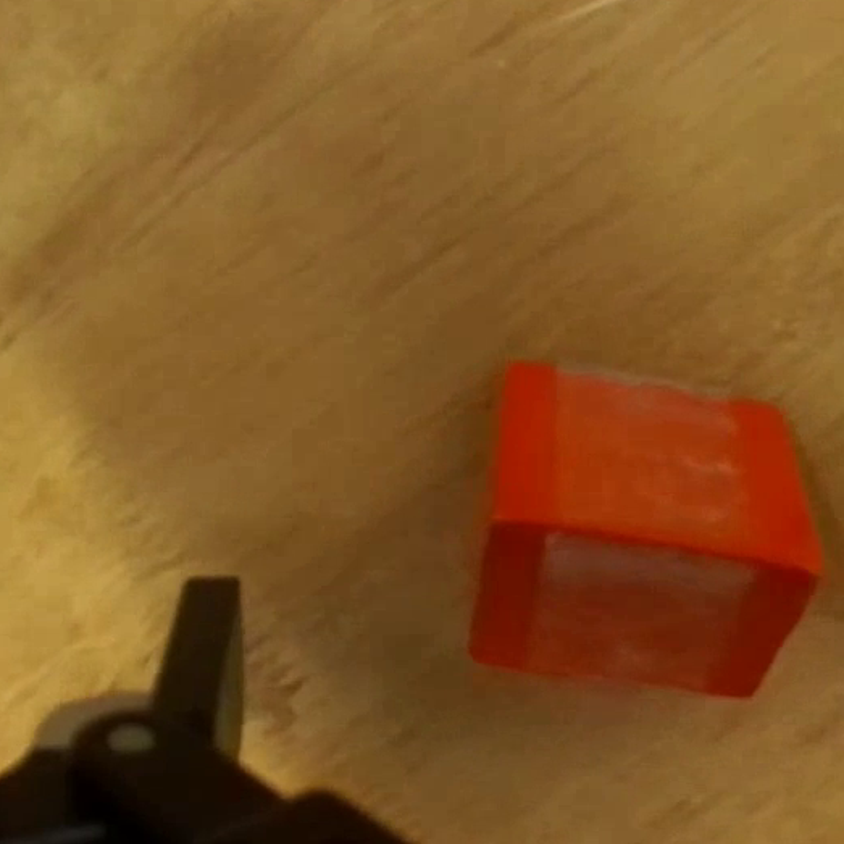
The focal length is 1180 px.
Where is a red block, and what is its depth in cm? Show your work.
Location: (649, 513)
Edge pixels: (489, 513), (821, 553)
Size in pixels = sqrt((821 - 489)^2 + (553 - 513)^2) = 334 px
True size: about 4.0 cm
Distance = focal length * true size / size in pixels = 1180 * 4.0 / 334 = 14.1 cm
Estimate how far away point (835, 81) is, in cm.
15.6
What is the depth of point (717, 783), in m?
0.194
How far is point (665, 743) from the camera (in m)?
0.193
